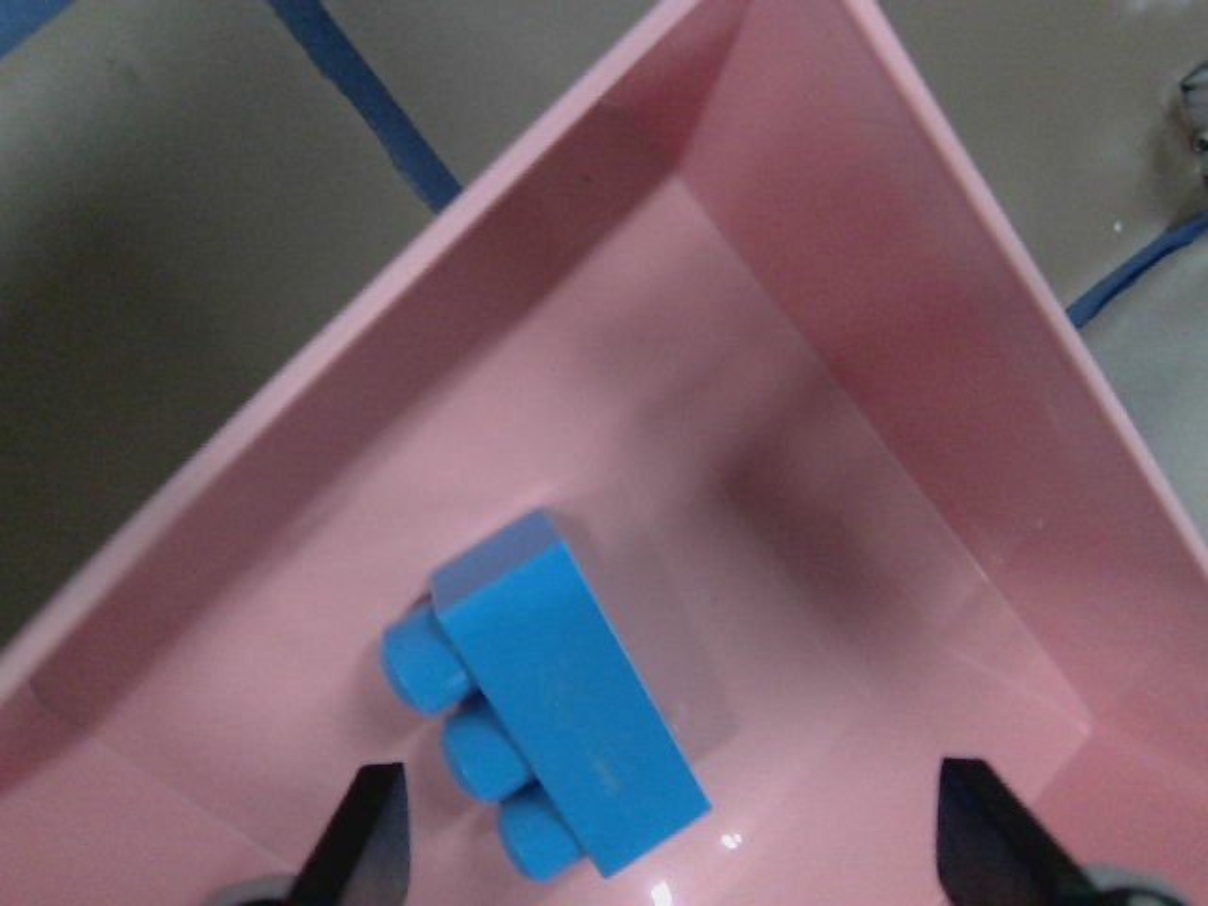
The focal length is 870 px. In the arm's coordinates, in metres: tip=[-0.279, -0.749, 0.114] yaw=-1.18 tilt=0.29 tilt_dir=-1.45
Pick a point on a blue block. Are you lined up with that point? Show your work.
Blue block: pixel (563, 716)
Going straight down, the gripper lands at: (580, 628)
Error right in the image ~ -0.005 m
Error up in the image ~ -0.024 m
Image right, in the arm's axes = (cos(yaw), sin(yaw)) = (cos(-1.18), sin(-1.18)) = (0.381, -0.925)
Image up, in the arm's axes = (-sin(yaw), cos(yaw)) = (0.925, 0.381)
Move = error right * image right + error up * image up = -0.005 * (0.381, -0.925) + (-0.024) * (0.925, 0.381) = (-0.024, -0.005) m
New position = tip + move = (-0.279, -0.749) + (-0.024, -0.005) = (-0.303, -0.754) m
Distance to move = sqrt((-0.024)**2 + (-0.005)**2) = 0.025 m
Lined up (within 0.02 m)? 0.025 >= 0.02, so no
